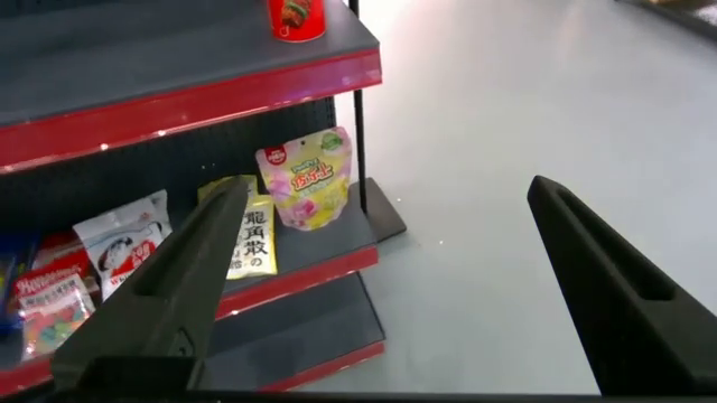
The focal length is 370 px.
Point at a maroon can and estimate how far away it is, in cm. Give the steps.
Pixel: (297, 18)
Opposite edges: (270, 21), (324, 21)
Apparent size = 324 - 270 = 54 px
True size ~ 6.3 cm
Distance = focal length * true size / apparent size = 370 * 6.3 / 54 = 43.2 cm
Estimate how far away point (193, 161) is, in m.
0.83
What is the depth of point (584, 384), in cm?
114.0
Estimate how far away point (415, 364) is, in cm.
116.8
